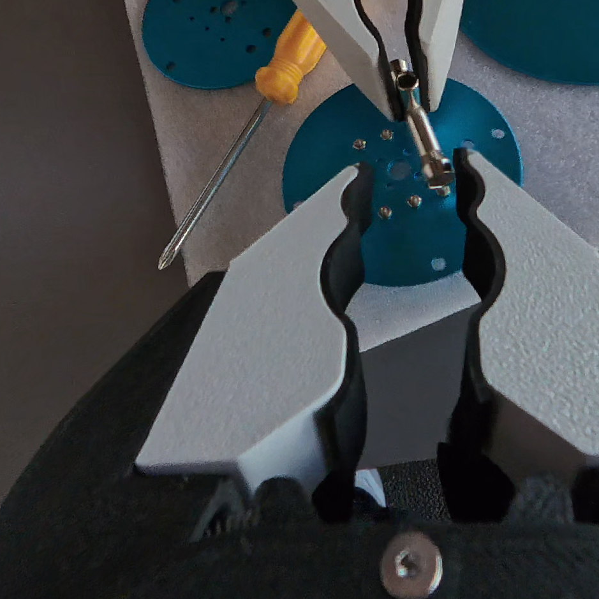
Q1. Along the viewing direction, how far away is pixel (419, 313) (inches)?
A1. Depth: 6.7 inches.

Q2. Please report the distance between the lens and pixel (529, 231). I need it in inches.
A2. That's 3.7 inches.

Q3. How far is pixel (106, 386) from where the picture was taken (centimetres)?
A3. Roughly 8.5 centimetres.

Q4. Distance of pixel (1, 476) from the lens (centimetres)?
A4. Estimated at 21.9 centimetres.

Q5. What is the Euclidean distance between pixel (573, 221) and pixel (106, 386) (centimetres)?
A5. 14.0 centimetres

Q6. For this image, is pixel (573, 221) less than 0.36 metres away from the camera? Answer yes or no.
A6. Yes

